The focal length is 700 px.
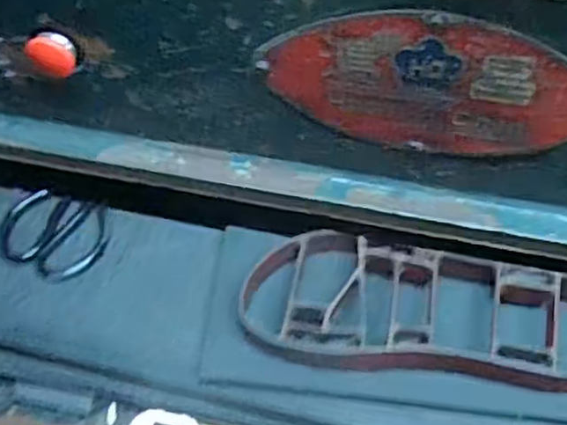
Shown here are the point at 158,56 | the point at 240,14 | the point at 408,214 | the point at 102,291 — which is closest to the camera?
the point at 240,14

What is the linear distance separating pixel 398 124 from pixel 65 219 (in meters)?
0.333

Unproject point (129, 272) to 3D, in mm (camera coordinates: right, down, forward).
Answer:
(-142, 55, 637)

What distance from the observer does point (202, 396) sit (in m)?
0.581

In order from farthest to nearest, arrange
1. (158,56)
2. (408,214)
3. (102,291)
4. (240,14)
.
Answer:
(102,291)
(408,214)
(158,56)
(240,14)

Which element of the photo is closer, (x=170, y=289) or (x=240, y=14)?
(x=240, y=14)

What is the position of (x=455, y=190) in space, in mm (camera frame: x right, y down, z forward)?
(139, -18, 565)

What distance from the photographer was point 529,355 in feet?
1.786

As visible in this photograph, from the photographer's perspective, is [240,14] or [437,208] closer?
[240,14]

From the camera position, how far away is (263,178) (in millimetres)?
589

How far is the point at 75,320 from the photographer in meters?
0.621

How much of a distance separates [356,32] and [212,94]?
0.135 metres

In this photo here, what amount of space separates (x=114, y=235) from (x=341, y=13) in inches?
12.69

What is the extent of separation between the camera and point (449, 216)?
1.867 ft

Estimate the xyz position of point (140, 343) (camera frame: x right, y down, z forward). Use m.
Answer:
(-0.125, 0.114, 0.603)

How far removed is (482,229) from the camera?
566mm

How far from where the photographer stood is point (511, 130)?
503 millimetres

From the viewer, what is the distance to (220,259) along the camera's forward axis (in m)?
0.629

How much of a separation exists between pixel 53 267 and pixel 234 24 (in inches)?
11.87

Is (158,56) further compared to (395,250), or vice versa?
(395,250)

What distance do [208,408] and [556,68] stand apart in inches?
14.93

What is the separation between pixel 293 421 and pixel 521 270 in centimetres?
22.9

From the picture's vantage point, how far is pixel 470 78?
0.470 meters
